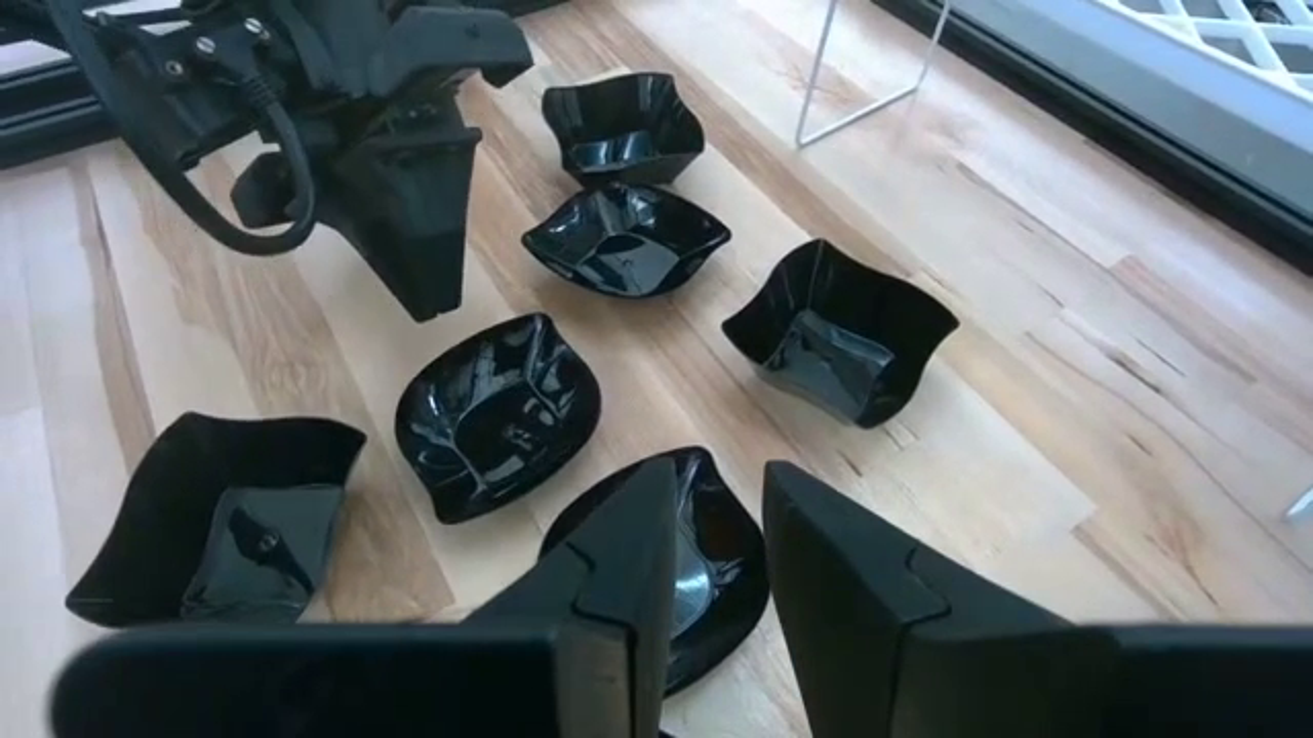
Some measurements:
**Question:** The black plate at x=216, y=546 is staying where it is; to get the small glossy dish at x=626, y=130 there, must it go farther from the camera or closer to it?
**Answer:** closer

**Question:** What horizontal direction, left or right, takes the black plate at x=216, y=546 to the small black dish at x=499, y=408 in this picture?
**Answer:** right

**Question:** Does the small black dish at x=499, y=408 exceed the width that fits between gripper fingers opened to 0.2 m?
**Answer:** no

